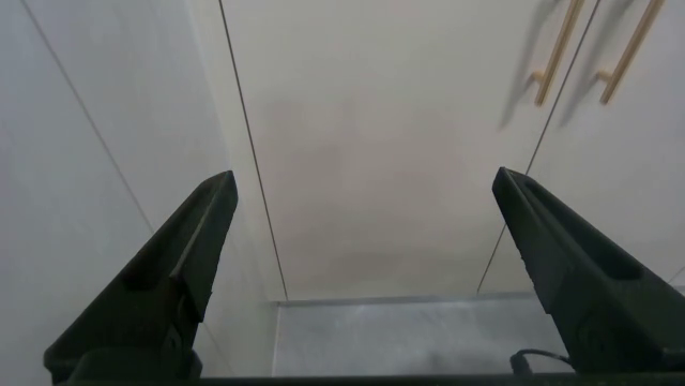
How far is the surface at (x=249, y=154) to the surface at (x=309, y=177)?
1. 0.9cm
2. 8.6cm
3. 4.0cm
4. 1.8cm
2
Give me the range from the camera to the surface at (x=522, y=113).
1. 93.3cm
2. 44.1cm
2
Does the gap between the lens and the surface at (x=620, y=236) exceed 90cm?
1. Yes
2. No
2
